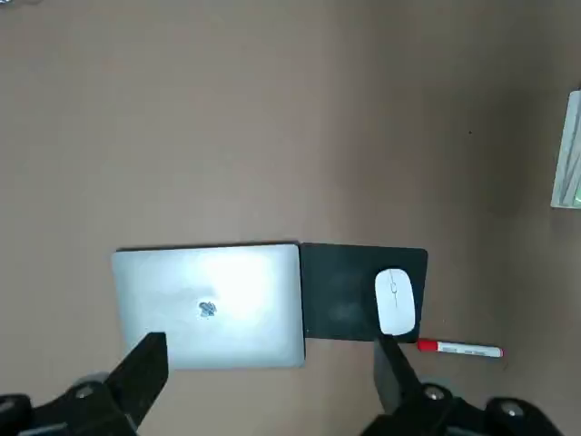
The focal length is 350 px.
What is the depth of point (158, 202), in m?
0.561
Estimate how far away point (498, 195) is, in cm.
54.7
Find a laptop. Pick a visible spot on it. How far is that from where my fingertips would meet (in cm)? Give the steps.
Where the fingertips would meet: at (273, 337), depth ≈ 15.6 cm
Laptop: at (224, 303), depth ≈ 57.5 cm
Forward = object depth - fingertip depth = 57.5 - 15.6 = 41.9 cm
Right of the fingertips ≈ -10.2 cm
Down from the fingertips ≈ 8.1 cm
Straight-line distance = √(forward² + right² + down²) = √(41.9² + (-10.2)² + 8.1²) = 43.9 cm
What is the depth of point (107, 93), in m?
0.535
